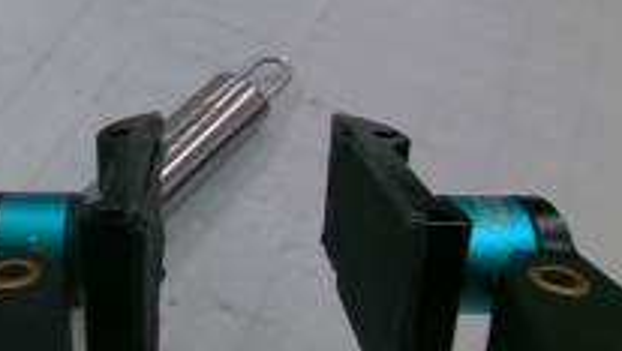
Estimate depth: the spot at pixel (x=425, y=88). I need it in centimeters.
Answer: 23.8
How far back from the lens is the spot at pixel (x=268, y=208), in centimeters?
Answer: 19.9
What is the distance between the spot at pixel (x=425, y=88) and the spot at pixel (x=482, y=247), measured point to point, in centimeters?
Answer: 15.9
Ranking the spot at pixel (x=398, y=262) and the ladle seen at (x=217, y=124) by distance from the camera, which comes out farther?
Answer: ladle seen at (x=217, y=124)
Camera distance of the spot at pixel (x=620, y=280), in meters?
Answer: 0.208
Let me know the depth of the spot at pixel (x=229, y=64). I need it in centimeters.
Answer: 22.9
